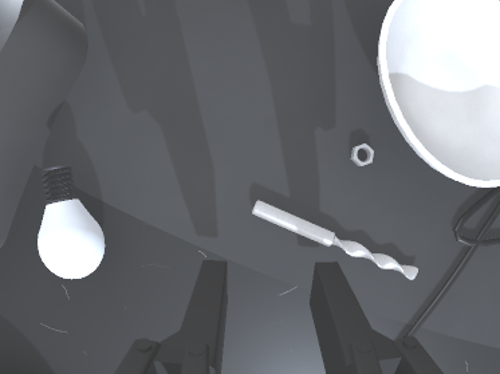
(1) lateral delta fingertips to the bowl at pixel (464, 82)
Solution: right 10.8cm
(2) Horizontal and vertical move so the jaws point at the bulb at pixel (67, 228)?
Solution: left 8.9cm / up 2.4cm
(3) Where do I need to move, side to side and up and down, to be pointing at the nut at pixel (369, 154)?
Solution: right 4.9cm / up 4.9cm
(4) Vertically, in the tool's frame, how far is it from the tool tip's line to the bowl at pixel (464, 82)?
Solution: up 8.8cm
(5) Relative to the gripper, how far over to the left or right is the drill bit at pixel (327, 237)?
Solution: right 2.7cm
